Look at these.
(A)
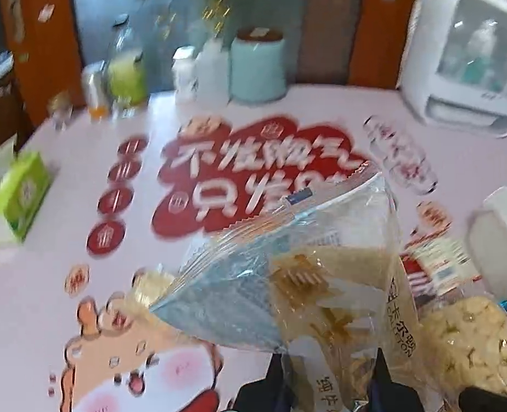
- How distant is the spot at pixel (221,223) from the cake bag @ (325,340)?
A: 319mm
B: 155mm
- A
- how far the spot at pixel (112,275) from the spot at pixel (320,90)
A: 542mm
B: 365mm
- A
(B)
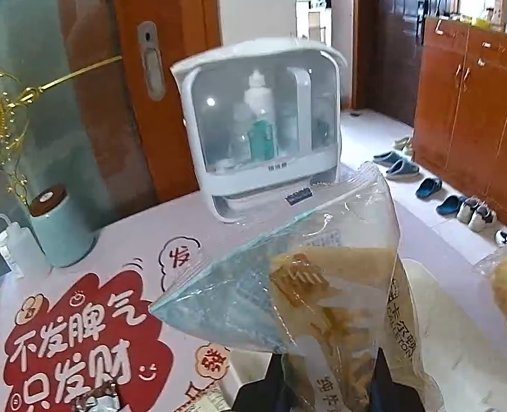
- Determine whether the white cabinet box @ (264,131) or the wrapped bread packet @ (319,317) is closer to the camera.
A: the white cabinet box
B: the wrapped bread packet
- B
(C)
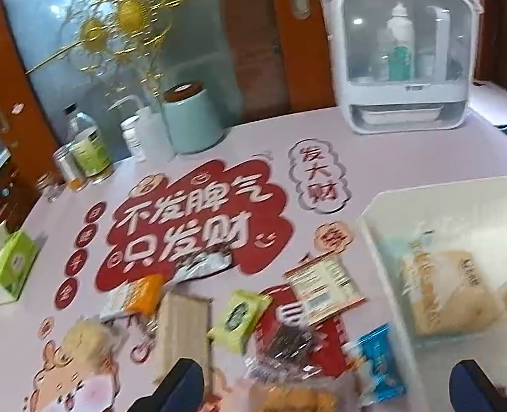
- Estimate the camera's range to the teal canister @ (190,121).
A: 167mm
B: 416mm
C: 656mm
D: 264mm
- C
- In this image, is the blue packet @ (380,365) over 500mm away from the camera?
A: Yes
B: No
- B
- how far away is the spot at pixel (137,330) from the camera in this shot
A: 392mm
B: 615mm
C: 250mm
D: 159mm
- A
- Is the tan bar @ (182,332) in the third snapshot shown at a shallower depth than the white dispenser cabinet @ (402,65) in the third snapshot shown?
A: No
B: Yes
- B
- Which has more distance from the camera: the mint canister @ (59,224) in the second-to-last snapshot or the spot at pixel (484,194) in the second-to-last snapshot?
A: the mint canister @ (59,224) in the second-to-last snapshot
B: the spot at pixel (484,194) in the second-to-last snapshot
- B
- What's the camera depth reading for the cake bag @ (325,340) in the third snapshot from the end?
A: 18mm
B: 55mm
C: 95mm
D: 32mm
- C
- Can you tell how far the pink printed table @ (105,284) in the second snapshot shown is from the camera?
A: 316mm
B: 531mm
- B
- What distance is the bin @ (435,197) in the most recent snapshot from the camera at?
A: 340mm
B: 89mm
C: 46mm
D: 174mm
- A
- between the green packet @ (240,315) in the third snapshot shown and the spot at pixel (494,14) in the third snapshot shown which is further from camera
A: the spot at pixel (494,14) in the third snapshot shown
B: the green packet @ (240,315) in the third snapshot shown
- A
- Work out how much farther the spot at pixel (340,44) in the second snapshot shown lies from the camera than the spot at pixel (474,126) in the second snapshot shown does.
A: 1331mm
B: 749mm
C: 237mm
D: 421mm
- A
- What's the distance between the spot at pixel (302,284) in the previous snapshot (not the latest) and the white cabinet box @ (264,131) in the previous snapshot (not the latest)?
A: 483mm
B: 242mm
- A
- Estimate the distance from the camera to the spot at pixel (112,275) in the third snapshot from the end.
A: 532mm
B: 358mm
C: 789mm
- B
